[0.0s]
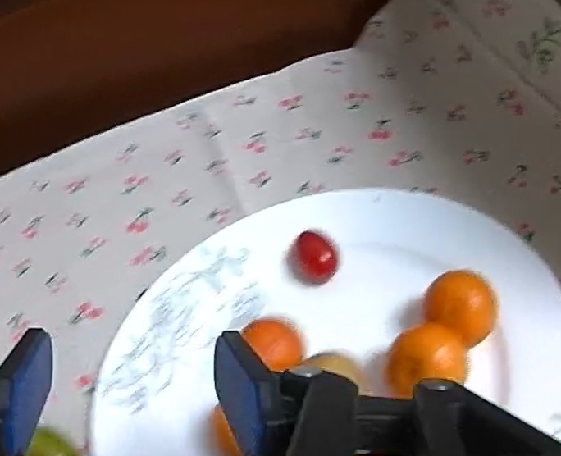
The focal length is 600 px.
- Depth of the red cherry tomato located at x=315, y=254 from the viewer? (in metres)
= 0.28
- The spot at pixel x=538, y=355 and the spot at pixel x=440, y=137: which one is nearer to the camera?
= spot at pixel x=538, y=355
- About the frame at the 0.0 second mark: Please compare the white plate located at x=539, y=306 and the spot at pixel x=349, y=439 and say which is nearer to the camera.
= spot at pixel x=349, y=439
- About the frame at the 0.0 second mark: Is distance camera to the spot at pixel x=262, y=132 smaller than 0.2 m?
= No
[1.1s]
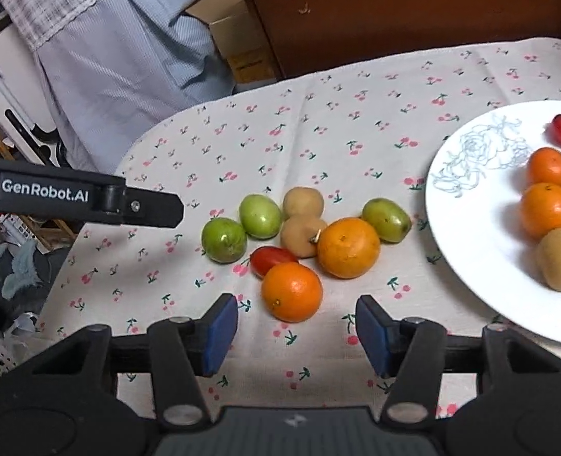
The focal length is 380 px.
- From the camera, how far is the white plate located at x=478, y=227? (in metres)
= 0.19
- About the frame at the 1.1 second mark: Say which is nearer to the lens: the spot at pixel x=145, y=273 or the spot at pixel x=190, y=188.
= spot at pixel x=145, y=273
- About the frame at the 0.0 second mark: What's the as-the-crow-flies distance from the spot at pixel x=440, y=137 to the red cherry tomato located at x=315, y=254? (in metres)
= 0.12
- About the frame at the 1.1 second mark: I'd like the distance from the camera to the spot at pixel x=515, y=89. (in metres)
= 0.27
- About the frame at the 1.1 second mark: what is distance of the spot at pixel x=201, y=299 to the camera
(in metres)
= 0.25
